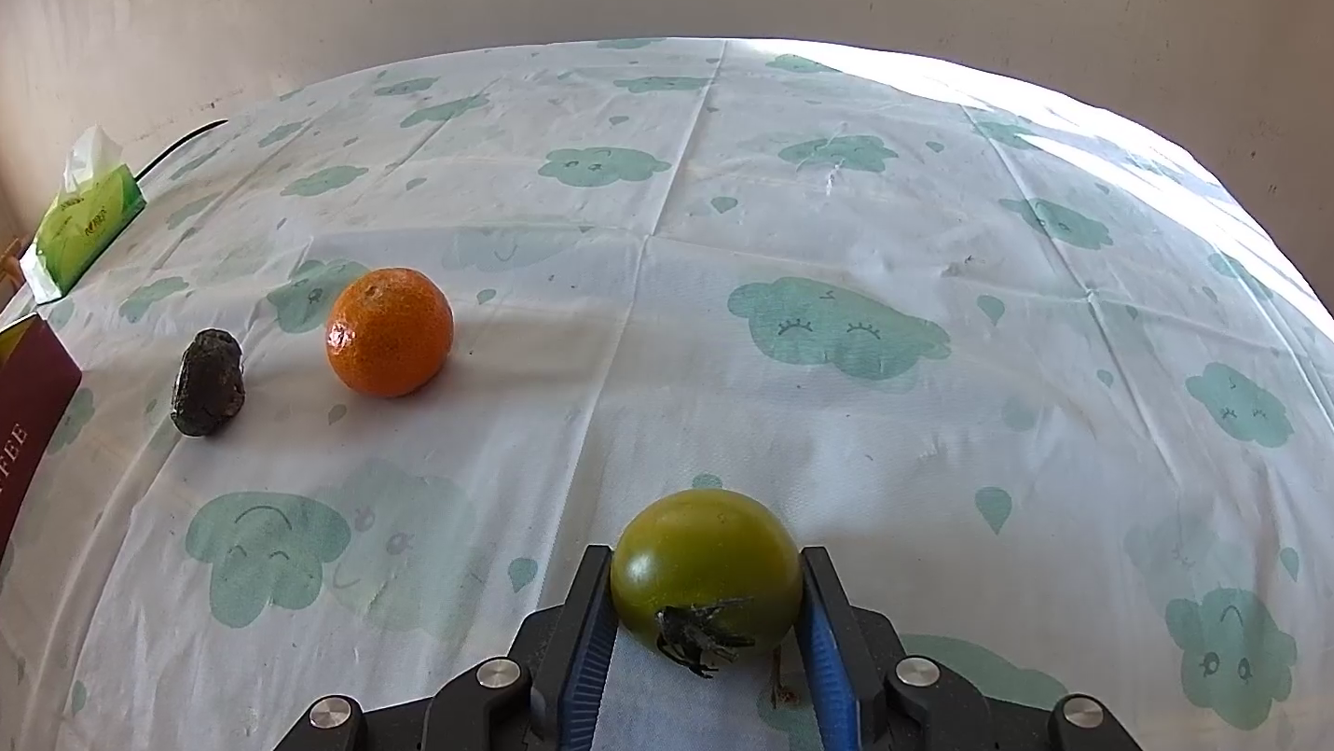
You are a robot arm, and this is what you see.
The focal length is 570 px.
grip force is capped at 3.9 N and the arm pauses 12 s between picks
> Which is more close to camera, the cloud-print cloth at <800, 250> or the green tomato at <707, 578>? Return JSON.
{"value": "green tomato"}
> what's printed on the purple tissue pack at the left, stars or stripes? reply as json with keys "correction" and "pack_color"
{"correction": "the tissue pack isn't purple, it's green, and no stars or stripes are plain to see on it", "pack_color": "green"}
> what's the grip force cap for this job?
the grip force is capped at 3.9 N.
> How wide does the hand have to open to take the green tomato at <707, 578>, in cm? Return JSON.
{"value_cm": 3.5}
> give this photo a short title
gripper at work on a cloud-print tablecloth
> Please determine how far apart the cloud-print cloth at <800, 250> and the green tomato at <707, 578> are. (Unit: cm) Return JSON.
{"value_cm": 14.6}
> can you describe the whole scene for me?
a black and blue gripper holds a round green tomato over a table covered in a white cloth with sleepy green clouds and drops. an orange citrus fruit and a dark wrinkled oblong item sit to the left, with a tissue pack and part of a dark red box near the edge. bright sunlight falls across the far right side of the table.
